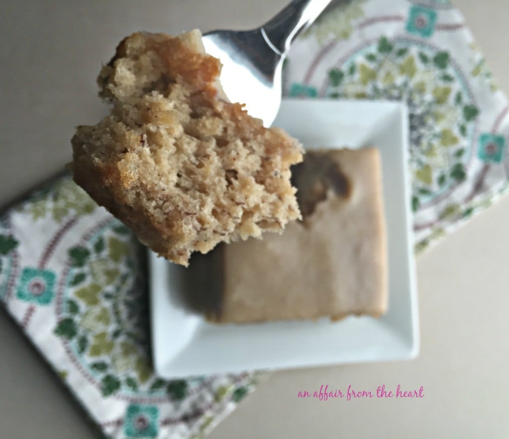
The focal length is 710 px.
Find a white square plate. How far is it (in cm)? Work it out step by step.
Position in the image: (321, 335)
Opposite edges: (223, 372), (406, 116)
Apparent size = √((406 − 223)² + (372 − 116)²) = 315 px
Physical size ≈ 17.5 cm
Depth = focal length × physical size ÷ apparent size = 710 × 17.5 ÷ 315 = 39.4 cm
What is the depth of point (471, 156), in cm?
42.7
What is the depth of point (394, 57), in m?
0.43
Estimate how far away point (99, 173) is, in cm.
28.1
